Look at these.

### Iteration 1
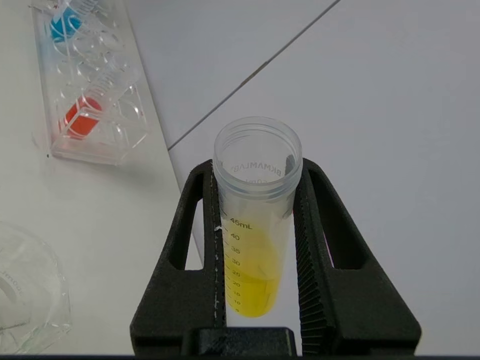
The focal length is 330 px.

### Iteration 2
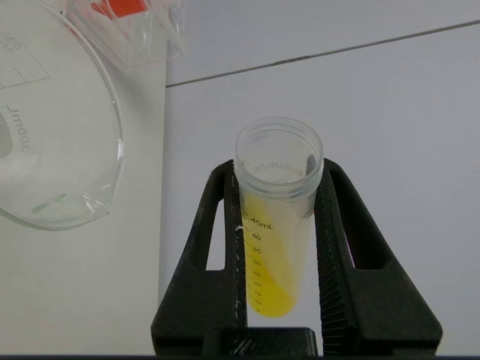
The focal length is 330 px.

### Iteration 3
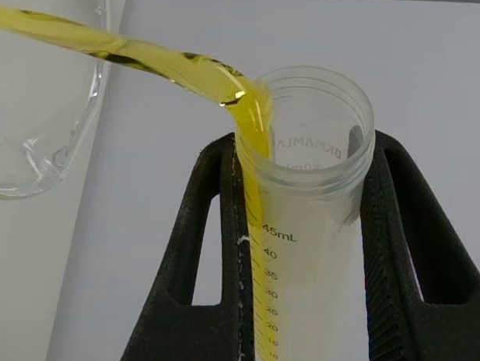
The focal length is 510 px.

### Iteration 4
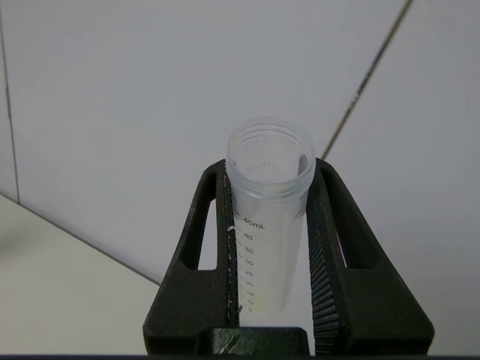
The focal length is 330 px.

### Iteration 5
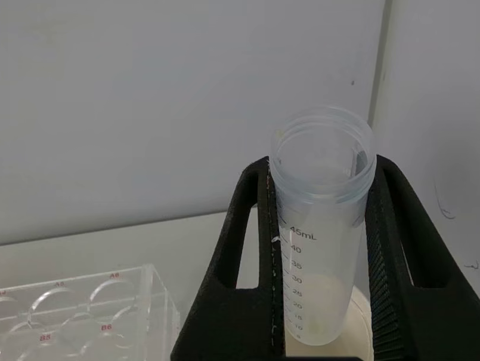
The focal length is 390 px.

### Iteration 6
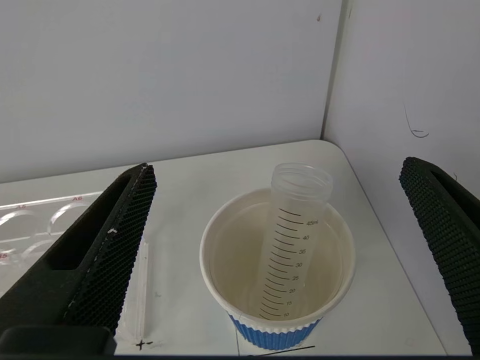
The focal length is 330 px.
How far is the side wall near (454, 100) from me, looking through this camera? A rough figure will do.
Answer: The distance between the lens and the side wall near (454, 100) is 162 millimetres.
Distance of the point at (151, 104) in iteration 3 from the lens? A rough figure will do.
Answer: The point at (151, 104) in iteration 3 lies at roughly 407 millimetres from the camera.
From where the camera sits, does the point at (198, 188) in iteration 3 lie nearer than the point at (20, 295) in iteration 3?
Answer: Yep.
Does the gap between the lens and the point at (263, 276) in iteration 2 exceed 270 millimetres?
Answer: Nope.
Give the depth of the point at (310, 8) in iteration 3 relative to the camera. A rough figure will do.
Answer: The range from the camera to the point at (310, 8) in iteration 3 is 418 millimetres.
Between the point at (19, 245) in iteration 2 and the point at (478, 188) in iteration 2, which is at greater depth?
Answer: For the point at (19, 245) in iteration 2 versus the point at (478, 188) in iteration 2, the deeper object is the point at (478, 188) in iteration 2.
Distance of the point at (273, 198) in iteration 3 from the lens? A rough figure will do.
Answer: From the look of it, the point at (273, 198) in iteration 3 is 93 millimetres from the camera.
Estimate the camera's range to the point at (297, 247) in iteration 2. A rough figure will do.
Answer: The estimated depth of the point at (297, 247) in iteration 2 from the camera is 127 millimetres.
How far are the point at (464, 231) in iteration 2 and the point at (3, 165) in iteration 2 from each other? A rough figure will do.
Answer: distance from the point at (464, 231) in iteration 2 to the point at (3, 165) in iteration 2 is roughly 385 millimetres
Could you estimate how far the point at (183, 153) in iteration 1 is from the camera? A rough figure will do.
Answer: The point at (183, 153) in iteration 1 lies at roughly 480 millimetres from the camera.
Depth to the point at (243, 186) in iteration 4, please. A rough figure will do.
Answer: Along the camera's viewing axis, the point at (243, 186) in iteration 4 is 144 millimetres out.
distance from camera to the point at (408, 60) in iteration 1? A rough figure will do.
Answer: Seen from the camera, the point at (408, 60) in iteration 1 lies at a depth of 310 millimetres.
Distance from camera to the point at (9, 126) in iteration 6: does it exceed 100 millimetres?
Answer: Yep.
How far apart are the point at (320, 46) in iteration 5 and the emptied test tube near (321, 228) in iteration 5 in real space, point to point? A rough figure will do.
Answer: The point at (320, 46) in iteration 5 and the emptied test tube near (321, 228) in iteration 5 are 189 millimetres apart.
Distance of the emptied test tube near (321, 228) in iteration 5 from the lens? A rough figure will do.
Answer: Measured from the camera, the emptied test tube near (321, 228) in iteration 5 is 148 millimetres away.
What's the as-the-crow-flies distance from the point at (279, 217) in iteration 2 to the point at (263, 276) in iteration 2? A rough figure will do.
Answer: The vector from the point at (279, 217) in iteration 2 to the point at (263, 276) in iteration 2 has a length of 36 millimetres.
